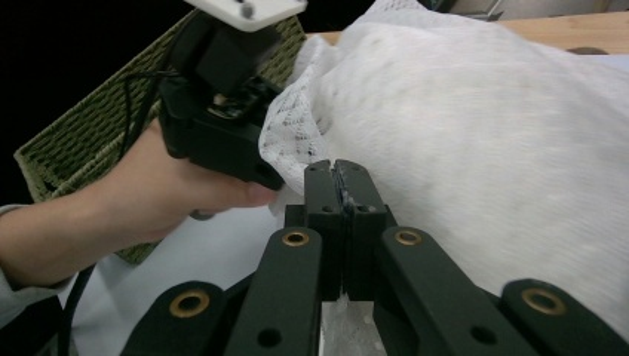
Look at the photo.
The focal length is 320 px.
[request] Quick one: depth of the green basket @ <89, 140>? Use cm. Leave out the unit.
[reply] 52.2
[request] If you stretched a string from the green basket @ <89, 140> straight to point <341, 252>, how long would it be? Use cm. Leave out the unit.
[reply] 58.1
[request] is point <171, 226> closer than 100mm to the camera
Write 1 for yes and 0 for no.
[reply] 0
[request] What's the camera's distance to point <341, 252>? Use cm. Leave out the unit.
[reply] 8.3
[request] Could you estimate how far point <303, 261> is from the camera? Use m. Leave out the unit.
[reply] 0.064
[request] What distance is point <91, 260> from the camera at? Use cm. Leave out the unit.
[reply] 23.2
